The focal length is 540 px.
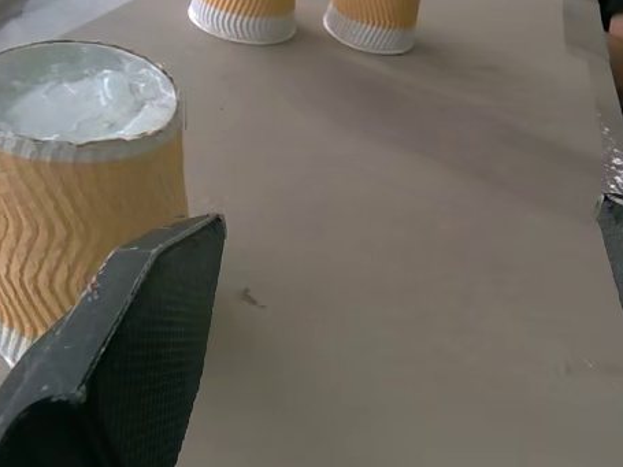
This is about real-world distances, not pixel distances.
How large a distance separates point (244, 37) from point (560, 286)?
243 millimetres

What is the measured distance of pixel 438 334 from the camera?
0.686 ft

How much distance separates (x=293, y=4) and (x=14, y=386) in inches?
13.39

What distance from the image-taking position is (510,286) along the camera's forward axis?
0.234 m

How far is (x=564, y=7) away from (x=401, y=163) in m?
0.394

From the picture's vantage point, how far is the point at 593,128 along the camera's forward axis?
35.7 cm

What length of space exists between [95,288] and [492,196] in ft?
0.799

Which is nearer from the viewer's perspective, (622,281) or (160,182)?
(622,281)

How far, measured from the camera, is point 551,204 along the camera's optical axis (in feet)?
0.927

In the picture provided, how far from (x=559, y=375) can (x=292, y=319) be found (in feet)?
0.341

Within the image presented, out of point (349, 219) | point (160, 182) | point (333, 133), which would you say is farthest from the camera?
point (333, 133)

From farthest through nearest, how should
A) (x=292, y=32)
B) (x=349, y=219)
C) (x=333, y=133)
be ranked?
(x=292, y=32) → (x=333, y=133) → (x=349, y=219)

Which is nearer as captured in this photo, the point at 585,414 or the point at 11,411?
the point at 11,411

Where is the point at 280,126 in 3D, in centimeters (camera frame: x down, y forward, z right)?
(-5.8, 29.2, -1.6)

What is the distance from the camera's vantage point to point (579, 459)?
0.587 feet

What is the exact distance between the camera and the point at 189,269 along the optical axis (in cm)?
8.6

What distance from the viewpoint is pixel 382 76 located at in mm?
355

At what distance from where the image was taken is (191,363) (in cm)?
8.6

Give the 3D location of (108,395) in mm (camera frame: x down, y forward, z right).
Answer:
(18, 64, -22)

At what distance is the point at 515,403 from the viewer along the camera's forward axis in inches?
7.55

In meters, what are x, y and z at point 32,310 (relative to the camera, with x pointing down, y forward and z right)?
(0.021, 0.160, -0.078)

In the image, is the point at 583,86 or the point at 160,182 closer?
the point at 160,182

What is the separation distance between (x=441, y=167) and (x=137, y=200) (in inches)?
7.40
